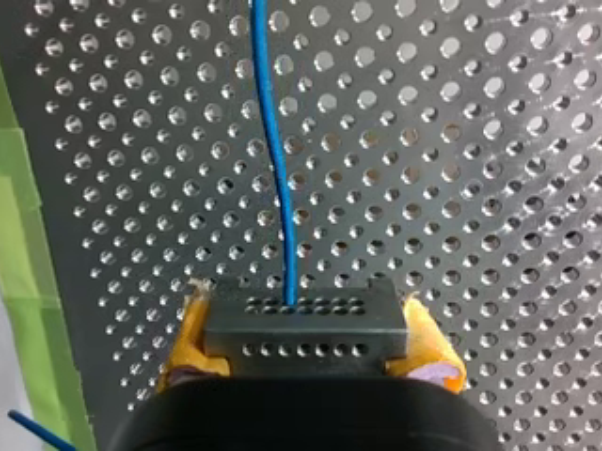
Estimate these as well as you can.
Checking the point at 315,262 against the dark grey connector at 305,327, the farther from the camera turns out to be the point at 315,262.
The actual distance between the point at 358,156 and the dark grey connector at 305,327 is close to 19 cm.
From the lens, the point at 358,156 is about 30 cm away.
